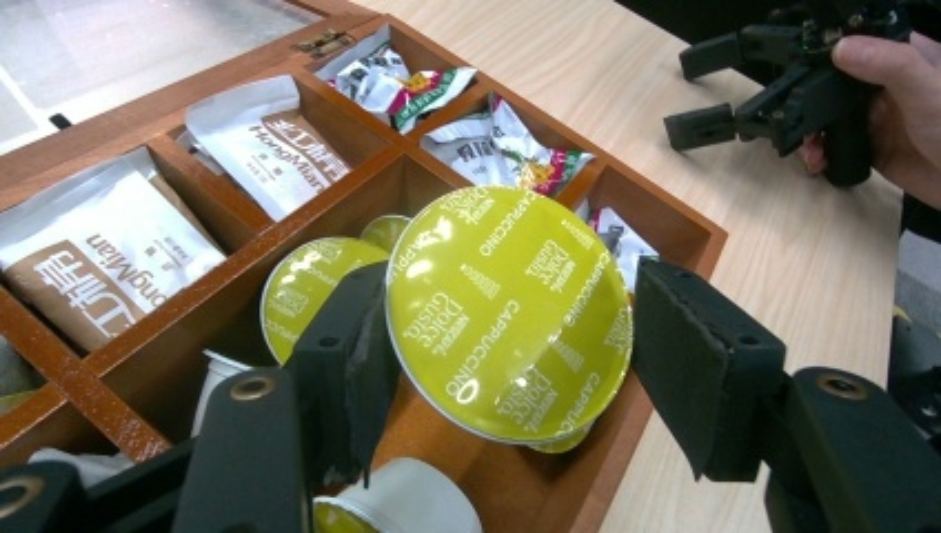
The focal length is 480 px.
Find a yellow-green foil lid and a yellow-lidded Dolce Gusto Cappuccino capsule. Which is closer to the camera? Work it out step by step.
Yellow-green foil lid: at (309, 272), depth ≈ 15.8 cm
Yellow-lidded Dolce Gusto Cappuccino capsule: at (507, 305), depth ≈ 9.5 cm
Compare the depths: 9.5 < 15.8
Answer: yellow-lidded Dolce Gusto Cappuccino capsule
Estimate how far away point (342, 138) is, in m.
0.201
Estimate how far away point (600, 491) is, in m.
0.133
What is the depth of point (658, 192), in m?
0.210
